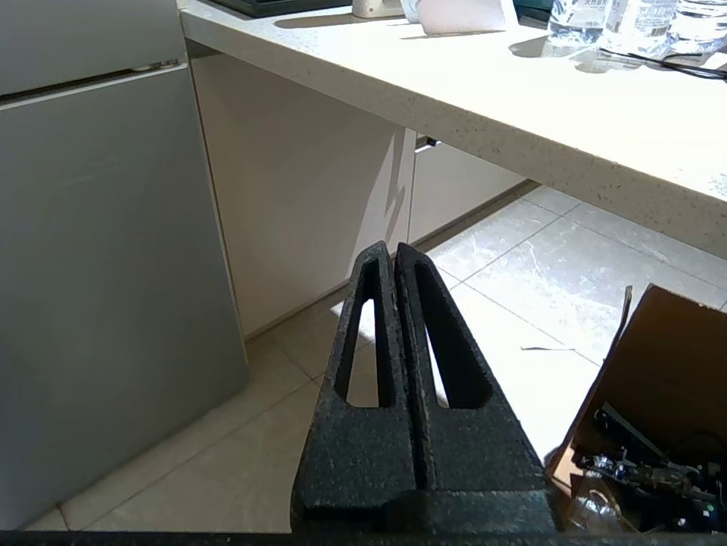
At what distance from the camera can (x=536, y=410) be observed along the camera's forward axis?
3.855 ft

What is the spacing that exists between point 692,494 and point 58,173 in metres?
1.186

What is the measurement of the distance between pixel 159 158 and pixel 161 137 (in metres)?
0.034

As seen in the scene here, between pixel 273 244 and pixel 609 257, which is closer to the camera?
pixel 273 244

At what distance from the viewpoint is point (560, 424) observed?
114.7cm

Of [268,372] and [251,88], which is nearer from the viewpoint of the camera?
[251,88]

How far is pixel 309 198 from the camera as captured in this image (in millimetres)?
1140

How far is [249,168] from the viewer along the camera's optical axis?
983 millimetres

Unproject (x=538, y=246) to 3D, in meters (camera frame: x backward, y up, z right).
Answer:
(-1.660, 0.089, 0.590)

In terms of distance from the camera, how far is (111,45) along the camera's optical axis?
2.114 feet

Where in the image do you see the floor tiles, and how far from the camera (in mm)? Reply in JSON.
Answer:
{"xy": [545, 274], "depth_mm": 1551}

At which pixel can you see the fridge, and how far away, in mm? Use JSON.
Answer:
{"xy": [38, 265], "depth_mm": 714}

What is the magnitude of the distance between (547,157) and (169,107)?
578mm

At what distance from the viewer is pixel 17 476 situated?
0.867 metres

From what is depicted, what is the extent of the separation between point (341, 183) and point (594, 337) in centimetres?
81.2

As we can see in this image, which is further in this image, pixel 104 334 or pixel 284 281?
pixel 284 281

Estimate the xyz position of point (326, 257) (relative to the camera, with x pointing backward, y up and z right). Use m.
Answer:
(-1.286, 0.041, -0.096)

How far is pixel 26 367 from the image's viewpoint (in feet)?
2.552

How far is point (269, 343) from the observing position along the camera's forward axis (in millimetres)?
1310
